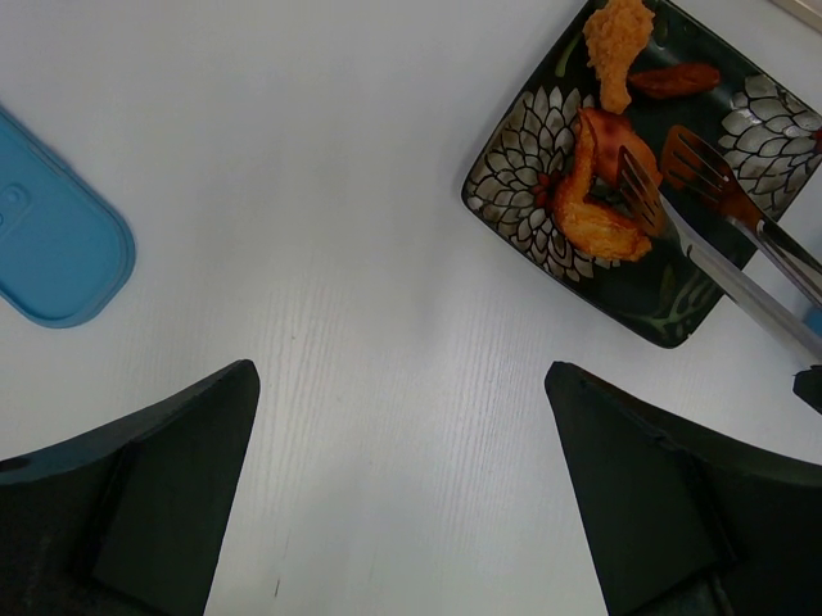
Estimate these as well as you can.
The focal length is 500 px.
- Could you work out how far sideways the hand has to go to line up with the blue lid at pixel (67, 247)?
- Roughly 9.8 in to the left for the blue lid at pixel (67, 247).
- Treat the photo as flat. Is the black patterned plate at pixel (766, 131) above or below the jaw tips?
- The black patterned plate at pixel (766, 131) appears above the jaw tips in the photo.
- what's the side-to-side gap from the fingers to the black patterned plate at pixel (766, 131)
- For the black patterned plate at pixel (766, 131): 9.7 in to the right.
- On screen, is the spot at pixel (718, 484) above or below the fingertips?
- The spot at pixel (718, 484) appears below the fingertips in the image.
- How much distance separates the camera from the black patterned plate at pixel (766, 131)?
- 13.5 in, roughly.
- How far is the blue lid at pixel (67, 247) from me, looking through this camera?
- It's about 14.1 in away.
